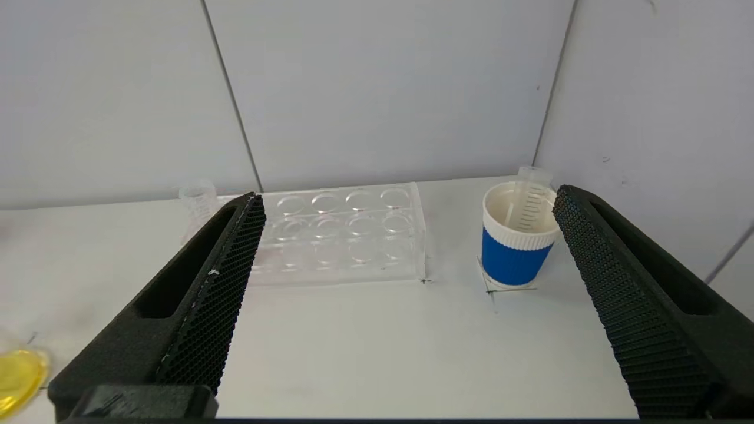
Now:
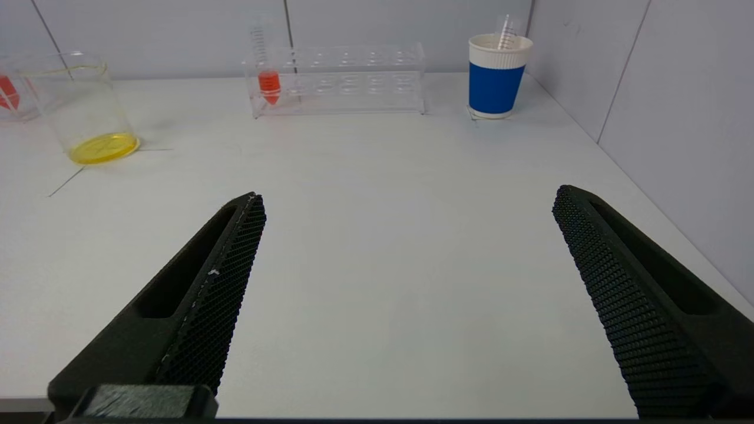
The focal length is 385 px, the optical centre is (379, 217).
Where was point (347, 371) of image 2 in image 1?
out of view
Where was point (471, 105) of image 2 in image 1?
[486, 270]
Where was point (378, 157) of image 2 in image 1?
[370, 394]
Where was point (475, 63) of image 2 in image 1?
[490, 234]
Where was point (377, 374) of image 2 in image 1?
out of view
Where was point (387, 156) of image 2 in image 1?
[382, 392]
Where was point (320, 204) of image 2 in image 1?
out of view
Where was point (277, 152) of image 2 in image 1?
[234, 384]
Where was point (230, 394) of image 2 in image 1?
out of view
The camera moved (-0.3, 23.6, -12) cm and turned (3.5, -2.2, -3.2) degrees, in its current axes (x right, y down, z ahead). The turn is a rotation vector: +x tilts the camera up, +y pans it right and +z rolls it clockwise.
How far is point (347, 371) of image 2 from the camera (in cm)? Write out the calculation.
Match in image 1: out of view, so can't triangulate
Estimated depth ≈ 23.1 cm
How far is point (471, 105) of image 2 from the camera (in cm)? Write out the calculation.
Match in image 1: (486, 270)
Lens distortion: small
Corrected for the turn = (486, 270) rotated by (-3.5, 2.2, 3.2) degrees = (499, 301)
Shift in y = 301 - 105 = 196 px
Pixels from centre = 301 - 217 = 84 px
Depth = (focal length · move down - pixels from centre · move ahead) / shift = (385 · 23.6 - 84 · (-12)) / 196 = (9086 - (-1008)) / 196 = 10094 / 196 = 51.5 cm
